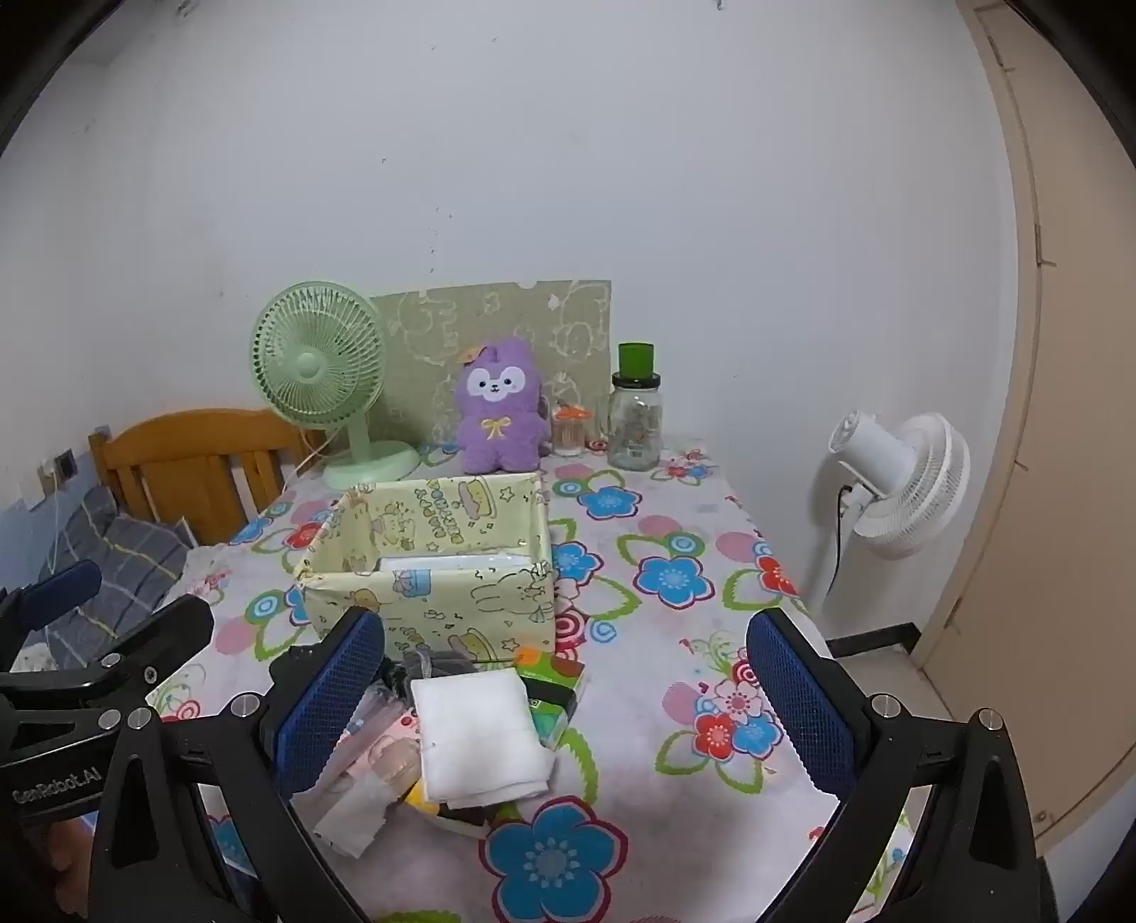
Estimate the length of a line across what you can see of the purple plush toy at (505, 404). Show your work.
Actual size: about 12.7 cm
Edge pixels: (457, 407), (538, 403)
Size in the image = sqrt((538 - 457)^2 + (407 - 403)^2) = 81 px
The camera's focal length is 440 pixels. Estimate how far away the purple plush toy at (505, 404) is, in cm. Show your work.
Depth = focal length * actual size / size in the image = 440 * 12.7 / 81 = 69.0 cm
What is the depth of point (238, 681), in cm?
28.4
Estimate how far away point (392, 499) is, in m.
0.417
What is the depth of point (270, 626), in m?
0.354
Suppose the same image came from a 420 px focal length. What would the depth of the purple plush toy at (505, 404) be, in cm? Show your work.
Depth = focal length * actual size / size in the image = 420 * 12.7 / 81 = 65.9 cm
